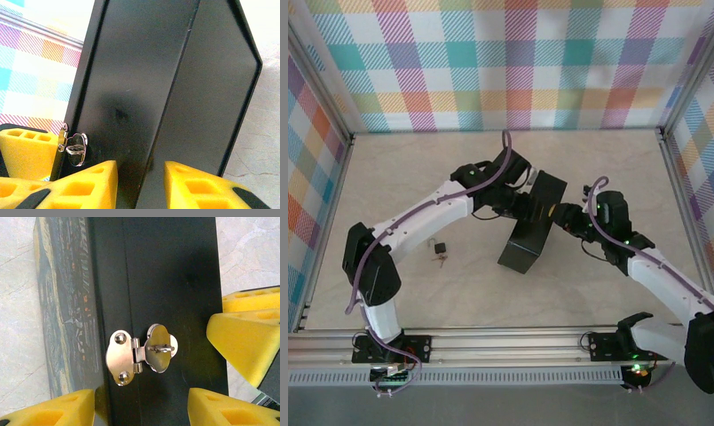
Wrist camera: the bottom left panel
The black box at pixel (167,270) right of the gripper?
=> Yes.
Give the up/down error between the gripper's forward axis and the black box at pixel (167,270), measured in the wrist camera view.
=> Up by 2.1 inches.
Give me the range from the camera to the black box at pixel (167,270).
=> Around 4.0 inches.
